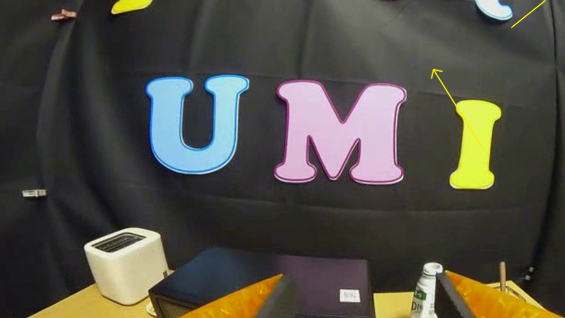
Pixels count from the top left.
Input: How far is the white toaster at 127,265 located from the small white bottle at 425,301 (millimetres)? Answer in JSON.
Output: {"result_mm": 632}
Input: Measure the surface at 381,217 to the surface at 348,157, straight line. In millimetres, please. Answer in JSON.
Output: {"result_mm": 217}
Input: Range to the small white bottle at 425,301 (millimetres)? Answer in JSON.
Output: {"result_mm": 460}
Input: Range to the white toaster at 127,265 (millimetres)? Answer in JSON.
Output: {"result_mm": 587}
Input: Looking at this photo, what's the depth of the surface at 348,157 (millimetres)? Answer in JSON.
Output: {"result_mm": 816}
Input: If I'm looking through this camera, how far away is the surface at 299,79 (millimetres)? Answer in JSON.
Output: {"result_mm": 826}
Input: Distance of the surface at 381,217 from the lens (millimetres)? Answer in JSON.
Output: {"result_mm": 808}
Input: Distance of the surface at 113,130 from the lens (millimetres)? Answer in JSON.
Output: {"result_mm": 885}
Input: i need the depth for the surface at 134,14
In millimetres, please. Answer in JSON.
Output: {"result_mm": 879}
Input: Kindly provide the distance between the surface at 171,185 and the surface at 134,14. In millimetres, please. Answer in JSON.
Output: {"result_mm": 696}
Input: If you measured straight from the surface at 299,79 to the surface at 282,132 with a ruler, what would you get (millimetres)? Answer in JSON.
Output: {"result_mm": 176}
